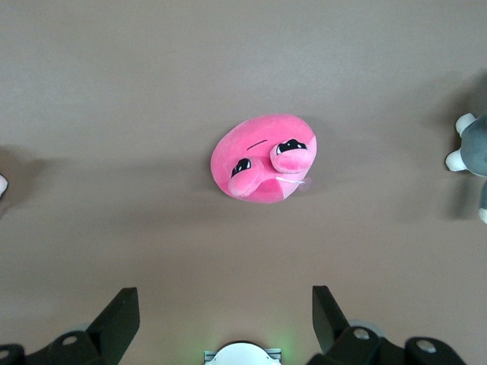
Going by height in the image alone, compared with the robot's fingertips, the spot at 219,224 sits higher.
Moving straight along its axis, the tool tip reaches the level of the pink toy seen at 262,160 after 0.282 m.
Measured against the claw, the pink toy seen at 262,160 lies right.
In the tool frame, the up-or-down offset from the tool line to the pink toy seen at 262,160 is 0.063 m up.
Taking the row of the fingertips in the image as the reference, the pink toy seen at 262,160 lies above it.
